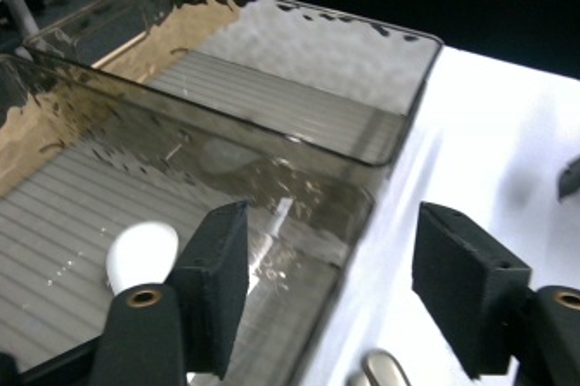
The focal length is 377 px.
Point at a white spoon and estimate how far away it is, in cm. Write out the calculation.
Pixel: (142, 253)
Opposite edges: (107, 264), (177, 245)
Apparent size = sqrt((177 - 107)**2 + (264 - 245)**2) = 73 px
Real size ~ 4.2 cm
Distance = focal length * real size / apparent size = 377 * 4.2 / 73 = 21.7 cm
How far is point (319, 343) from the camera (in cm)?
21.3
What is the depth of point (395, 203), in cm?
27.8
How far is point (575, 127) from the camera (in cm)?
33.9
